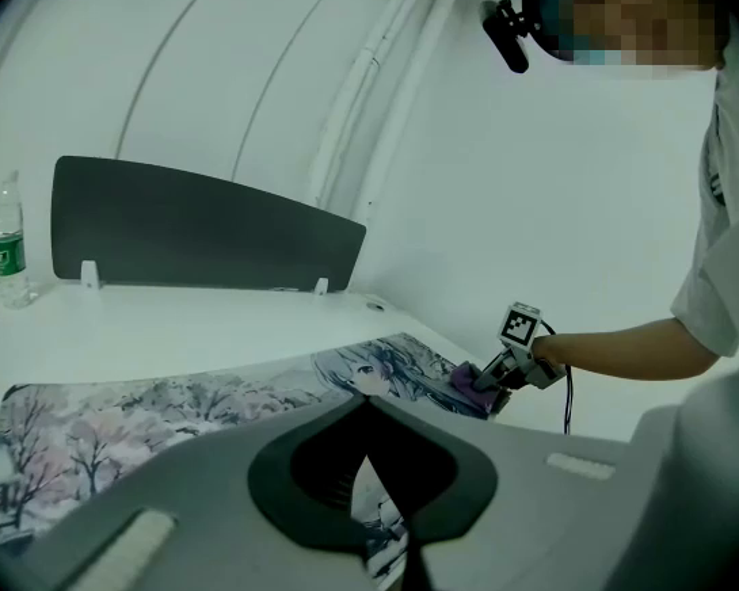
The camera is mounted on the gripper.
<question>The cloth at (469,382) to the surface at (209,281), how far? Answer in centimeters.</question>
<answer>I'd say 63.0 cm.</answer>
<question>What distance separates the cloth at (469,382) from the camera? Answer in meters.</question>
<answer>Approximately 0.391 m.</answer>
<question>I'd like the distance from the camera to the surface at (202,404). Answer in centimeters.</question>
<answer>It's roughly 17.9 cm from the lens.</answer>
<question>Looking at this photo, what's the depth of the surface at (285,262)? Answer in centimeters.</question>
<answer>52.6 cm or so.</answer>
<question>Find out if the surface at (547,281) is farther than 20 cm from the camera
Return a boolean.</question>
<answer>true</answer>
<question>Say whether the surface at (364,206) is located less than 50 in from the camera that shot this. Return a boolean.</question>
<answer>true</answer>
